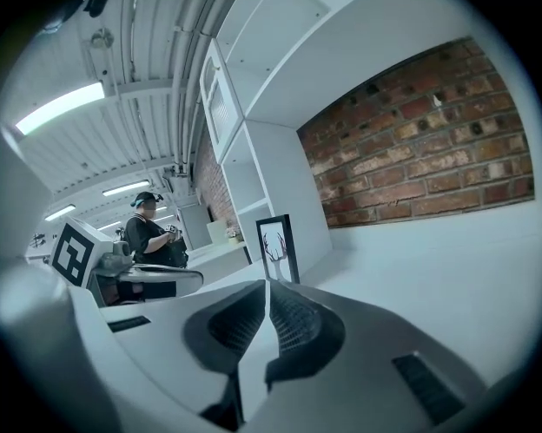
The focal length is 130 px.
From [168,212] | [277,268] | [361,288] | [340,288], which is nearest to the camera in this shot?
[361,288]

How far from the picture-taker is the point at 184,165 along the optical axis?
2.409 meters

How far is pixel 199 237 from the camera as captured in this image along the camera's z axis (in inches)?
86.89

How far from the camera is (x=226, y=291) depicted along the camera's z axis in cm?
8.8

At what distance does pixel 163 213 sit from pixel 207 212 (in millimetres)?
2106

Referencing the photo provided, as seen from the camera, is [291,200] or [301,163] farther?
[301,163]

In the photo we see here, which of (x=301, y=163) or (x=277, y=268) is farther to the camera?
(x=301, y=163)

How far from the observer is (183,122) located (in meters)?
1.381

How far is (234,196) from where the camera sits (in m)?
0.570

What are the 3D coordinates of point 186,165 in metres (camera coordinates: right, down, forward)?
(-1.815, -1.102, 2.416)

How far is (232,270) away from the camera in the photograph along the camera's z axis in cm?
109.1

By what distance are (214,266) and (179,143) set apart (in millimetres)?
2147

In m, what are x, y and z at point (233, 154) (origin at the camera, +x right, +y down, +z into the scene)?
(-0.155, -0.254, 0.498)

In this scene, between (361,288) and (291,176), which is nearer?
(361,288)

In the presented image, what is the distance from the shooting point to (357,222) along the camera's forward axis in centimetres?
46.1

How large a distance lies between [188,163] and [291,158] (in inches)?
111.64

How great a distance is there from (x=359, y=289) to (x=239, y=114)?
1.811 ft

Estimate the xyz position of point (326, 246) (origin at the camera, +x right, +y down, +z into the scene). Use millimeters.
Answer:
(204, 110, 459)

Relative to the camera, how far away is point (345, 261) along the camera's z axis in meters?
0.363

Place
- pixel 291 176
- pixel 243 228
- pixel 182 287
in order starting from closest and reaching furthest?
pixel 182 287
pixel 291 176
pixel 243 228

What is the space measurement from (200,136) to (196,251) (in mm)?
1843

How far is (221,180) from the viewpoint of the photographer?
1.493 metres

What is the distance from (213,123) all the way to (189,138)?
176.9 cm
